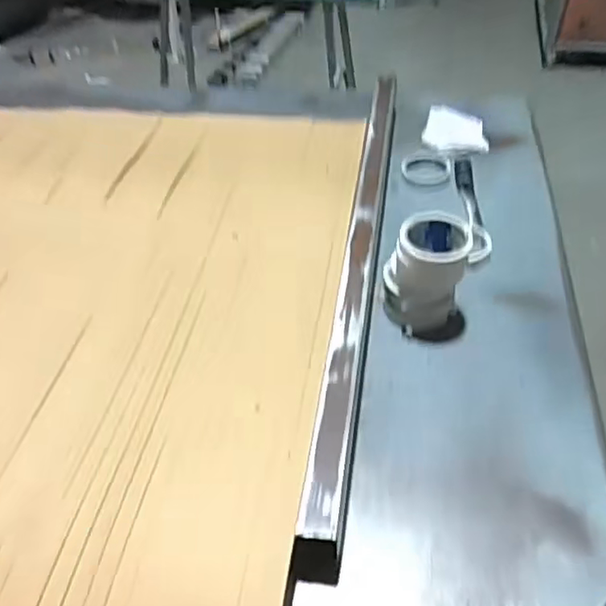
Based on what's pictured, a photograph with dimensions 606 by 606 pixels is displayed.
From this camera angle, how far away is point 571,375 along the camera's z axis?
2.447 feet

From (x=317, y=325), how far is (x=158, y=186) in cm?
41.2

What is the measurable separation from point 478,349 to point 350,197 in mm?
302

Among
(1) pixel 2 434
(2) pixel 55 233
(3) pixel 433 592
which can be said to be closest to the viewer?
(3) pixel 433 592

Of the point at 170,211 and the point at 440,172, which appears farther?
the point at 440,172

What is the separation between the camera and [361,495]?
2.185 feet

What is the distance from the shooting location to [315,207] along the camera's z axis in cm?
90.0

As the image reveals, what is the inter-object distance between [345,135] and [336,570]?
2.346 ft

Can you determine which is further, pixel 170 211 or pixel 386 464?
pixel 170 211

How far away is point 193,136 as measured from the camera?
107.6 centimetres

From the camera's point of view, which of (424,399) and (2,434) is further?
(424,399)

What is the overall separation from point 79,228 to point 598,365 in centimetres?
153.4

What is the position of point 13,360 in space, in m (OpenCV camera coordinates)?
(-0.361, 0.072, 0.743)

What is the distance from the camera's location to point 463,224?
76.0 centimetres

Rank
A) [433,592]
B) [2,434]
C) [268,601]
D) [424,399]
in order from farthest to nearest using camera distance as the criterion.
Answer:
[424,399]
[2,434]
[433,592]
[268,601]

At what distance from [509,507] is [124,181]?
30.21 inches

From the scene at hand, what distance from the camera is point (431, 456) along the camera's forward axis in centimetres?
69.3

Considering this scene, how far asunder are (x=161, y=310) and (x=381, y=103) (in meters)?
0.605

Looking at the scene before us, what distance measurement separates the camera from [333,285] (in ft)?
2.593

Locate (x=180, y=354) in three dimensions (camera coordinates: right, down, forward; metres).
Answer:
(-0.153, 0.065, 0.747)

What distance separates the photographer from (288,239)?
33.63 inches

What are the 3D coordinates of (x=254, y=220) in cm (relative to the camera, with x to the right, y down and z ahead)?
(-7.3, -12.5, 90.2)

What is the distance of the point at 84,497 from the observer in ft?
1.992
